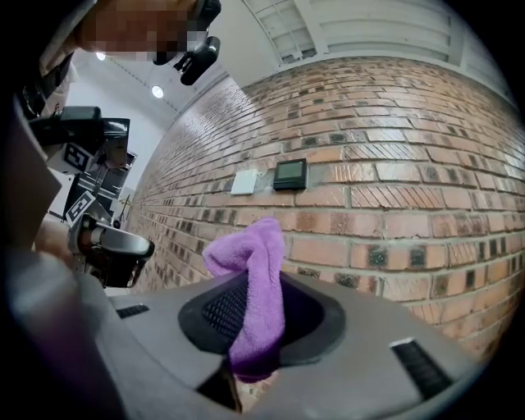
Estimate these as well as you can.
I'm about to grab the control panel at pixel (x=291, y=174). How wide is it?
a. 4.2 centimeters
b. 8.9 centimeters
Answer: b
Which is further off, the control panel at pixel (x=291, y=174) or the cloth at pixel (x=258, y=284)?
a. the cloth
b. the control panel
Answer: b
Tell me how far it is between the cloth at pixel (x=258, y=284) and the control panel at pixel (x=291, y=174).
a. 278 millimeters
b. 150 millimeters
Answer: a
